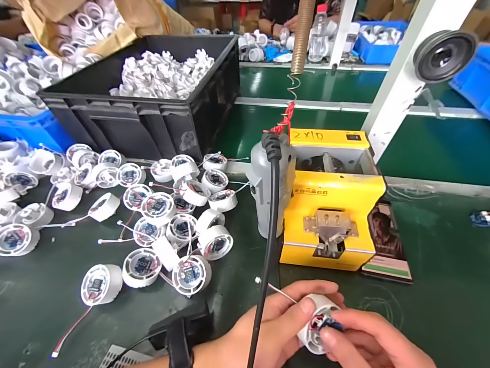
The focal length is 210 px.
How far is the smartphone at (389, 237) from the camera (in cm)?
37.2
